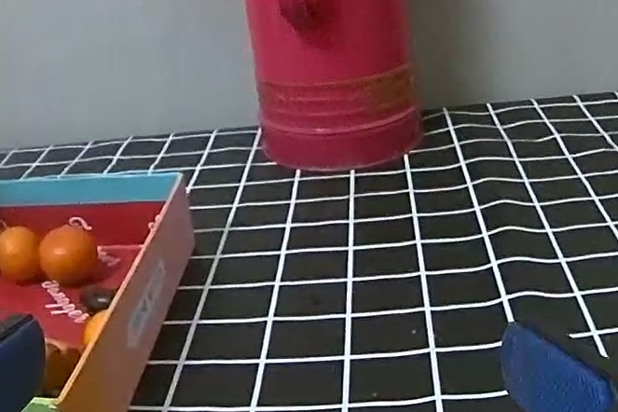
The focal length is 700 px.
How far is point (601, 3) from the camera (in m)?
0.65
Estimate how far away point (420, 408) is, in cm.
31.6
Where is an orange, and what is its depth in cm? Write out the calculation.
Position in the image: (66, 255)
Opposite edges: (65, 225), (71, 285)
Size in pixels = √((71 − 65)² + (285 − 225)²) = 60 px
Physical size ≈ 4.1 cm
Depth = focal length × physical size / size in pixels = 700 × 4.1 / 60 = 47.8 cm
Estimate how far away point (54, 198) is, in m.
0.50
